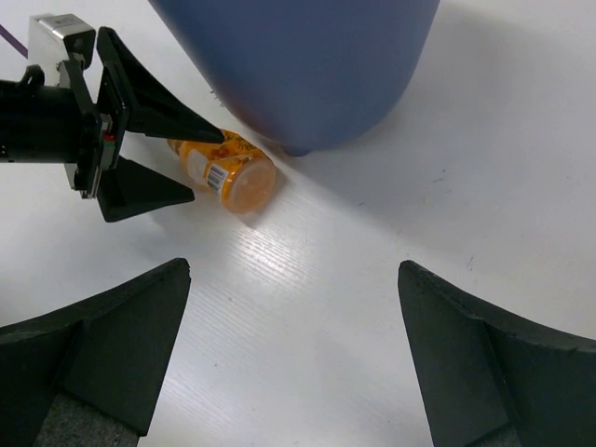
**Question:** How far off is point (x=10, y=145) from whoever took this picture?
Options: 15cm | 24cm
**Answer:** 24cm

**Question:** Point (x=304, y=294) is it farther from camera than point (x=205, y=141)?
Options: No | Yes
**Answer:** Yes

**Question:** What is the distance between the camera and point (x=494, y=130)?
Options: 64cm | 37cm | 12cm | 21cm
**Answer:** 37cm

